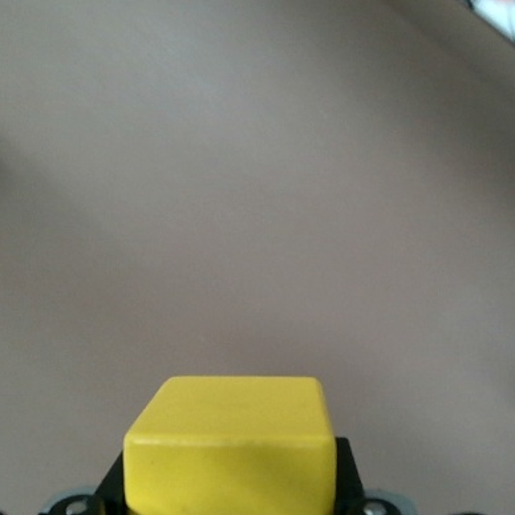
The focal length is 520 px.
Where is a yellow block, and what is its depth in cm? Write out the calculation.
Pixel: (230, 455)
Opposite edges: (125, 485), (333, 485)
Span in pixels = 333 - 125 = 208 px
Real span ≈ 5.2 cm
Depth = focal length * real span / span in pixels = 520 * 5.2 / 208 = 13.0 cm
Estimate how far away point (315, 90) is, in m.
0.49
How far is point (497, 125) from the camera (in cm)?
49.3
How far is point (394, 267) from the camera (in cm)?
51.0
